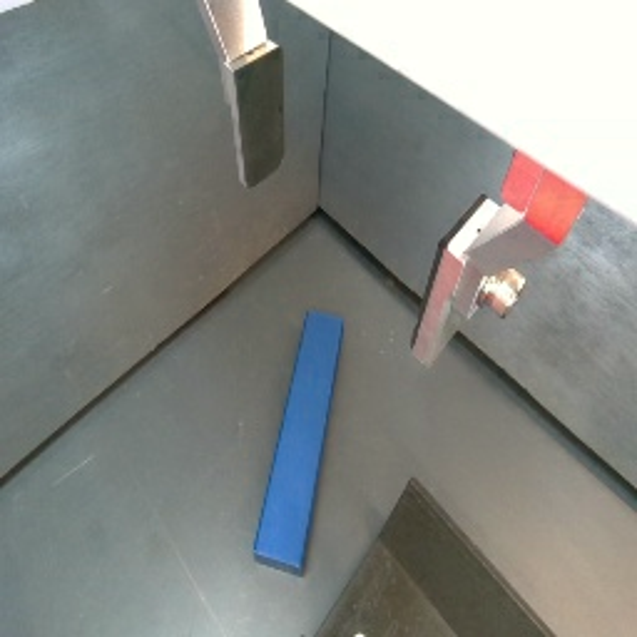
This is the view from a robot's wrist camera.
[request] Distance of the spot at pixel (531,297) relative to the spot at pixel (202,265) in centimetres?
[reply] 27.6 cm
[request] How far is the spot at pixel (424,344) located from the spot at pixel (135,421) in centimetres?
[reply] 25.4 cm
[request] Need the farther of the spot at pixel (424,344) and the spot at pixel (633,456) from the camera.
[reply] the spot at pixel (633,456)
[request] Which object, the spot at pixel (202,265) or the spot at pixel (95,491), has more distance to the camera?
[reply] the spot at pixel (202,265)
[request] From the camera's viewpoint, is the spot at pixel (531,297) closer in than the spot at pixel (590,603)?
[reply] no
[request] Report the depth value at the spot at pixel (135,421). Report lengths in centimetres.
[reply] 30.6 cm
